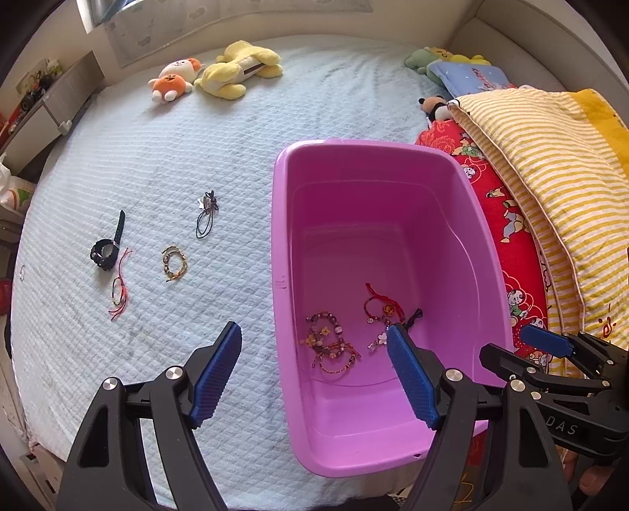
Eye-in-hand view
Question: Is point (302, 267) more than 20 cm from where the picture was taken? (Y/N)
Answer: Y

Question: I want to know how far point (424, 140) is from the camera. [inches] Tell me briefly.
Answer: The range from the camera to point (424, 140) is 15.0 in.

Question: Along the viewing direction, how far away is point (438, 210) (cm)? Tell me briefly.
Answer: The distance from the camera to point (438, 210) is 32.4 cm.

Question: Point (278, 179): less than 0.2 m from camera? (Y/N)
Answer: N

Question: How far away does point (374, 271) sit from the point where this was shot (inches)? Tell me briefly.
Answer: The camera sees point (374, 271) at a depth of 16.0 in.

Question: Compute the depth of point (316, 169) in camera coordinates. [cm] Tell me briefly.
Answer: From the viewpoint of this photo, point (316, 169) is 28.8 cm away.

